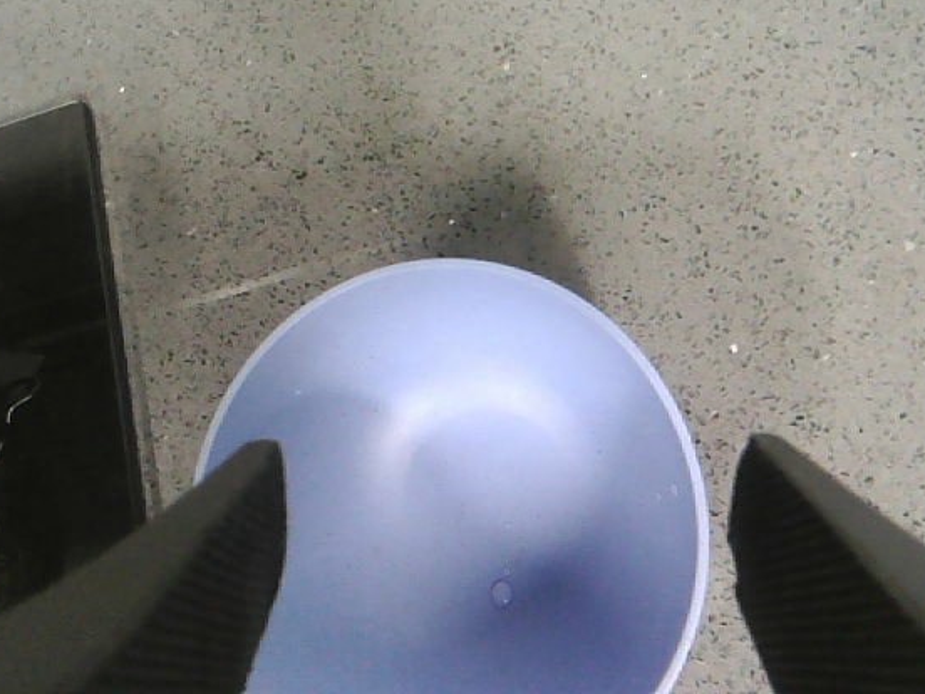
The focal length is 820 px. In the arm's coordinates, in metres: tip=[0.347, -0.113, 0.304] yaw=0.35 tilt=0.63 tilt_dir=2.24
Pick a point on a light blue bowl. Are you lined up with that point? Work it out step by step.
Light blue bowl: at (498, 513)
Spot straight below the gripper: (628, 482)
Error right in the image ≈ -0.051 m
Error up in the image ≈ -0.010 m
Image right, in the arm's axes = (cos(yaw), sin(yaw)) = (cos(0.35), sin(0.35)) = (0.939, 0.343)
Image up, in the arm's axes = (-sin(yaw), cos(yaw)) = (-0.343, 0.939)
Move = error right * image right + error up * image up = -0.051 * (0.939, 0.343) + (-0.010) * (-0.343, 0.939) = (-0.044, -0.027) m
New position = tip + move = (0.347, -0.113) + (-0.044, -0.027) = (0.303, -0.140) m
Distance to move = sqrt((-0.044)^2 + (-0.027)^2) = 0.052 m
Lined up (within 0.02 m)? 0.052 >= 0.02, so no
